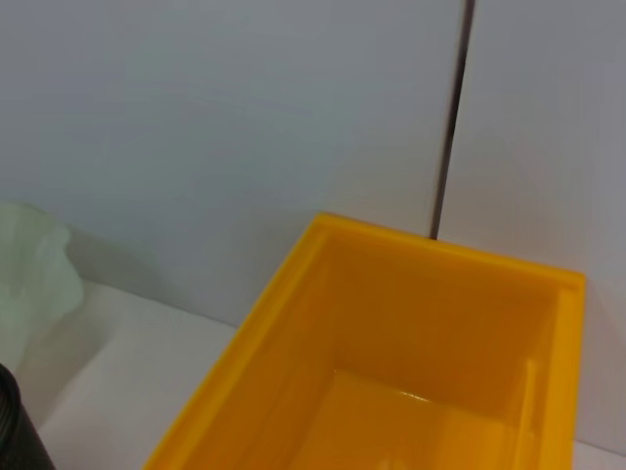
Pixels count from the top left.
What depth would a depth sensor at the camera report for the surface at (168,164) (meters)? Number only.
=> 0.35
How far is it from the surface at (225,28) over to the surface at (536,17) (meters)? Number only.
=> 0.14
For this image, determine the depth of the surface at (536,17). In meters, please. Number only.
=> 0.23
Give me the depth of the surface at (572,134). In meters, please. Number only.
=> 0.25
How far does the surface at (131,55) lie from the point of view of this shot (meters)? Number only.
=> 0.32
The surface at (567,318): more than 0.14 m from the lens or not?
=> Yes
